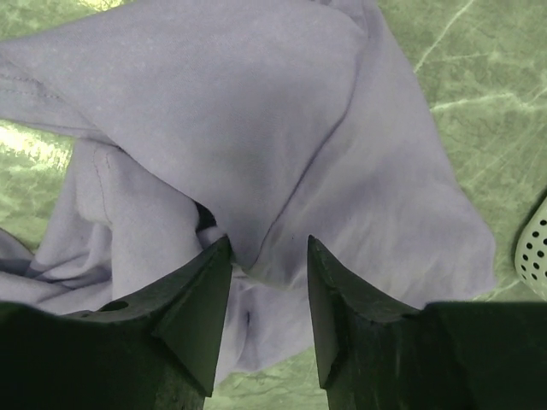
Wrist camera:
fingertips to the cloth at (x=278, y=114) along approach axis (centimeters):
4.4
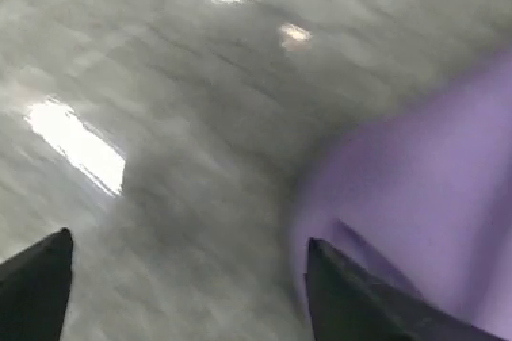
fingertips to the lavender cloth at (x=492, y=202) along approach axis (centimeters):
3.1
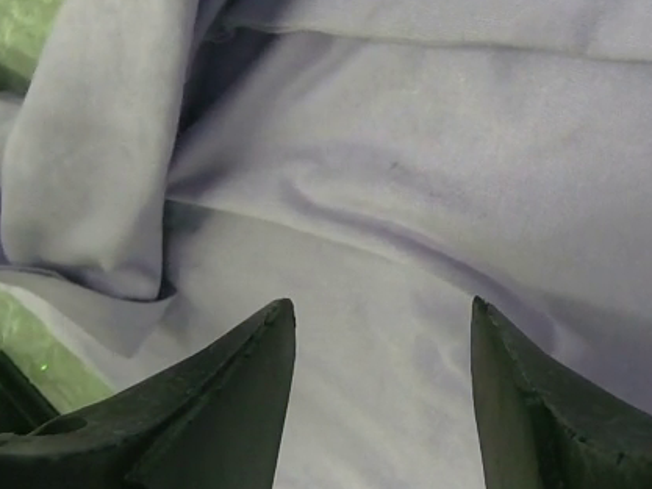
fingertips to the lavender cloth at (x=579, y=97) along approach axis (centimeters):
3.2
